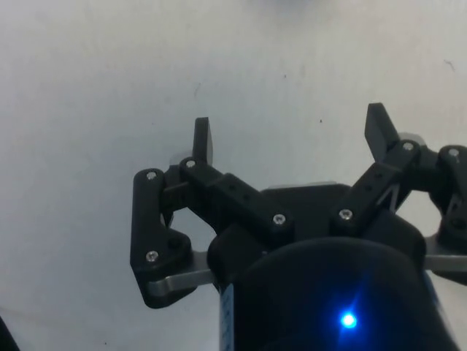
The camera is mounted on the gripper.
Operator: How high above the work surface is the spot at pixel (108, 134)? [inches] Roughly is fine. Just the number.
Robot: 0
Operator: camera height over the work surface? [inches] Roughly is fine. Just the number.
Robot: 16
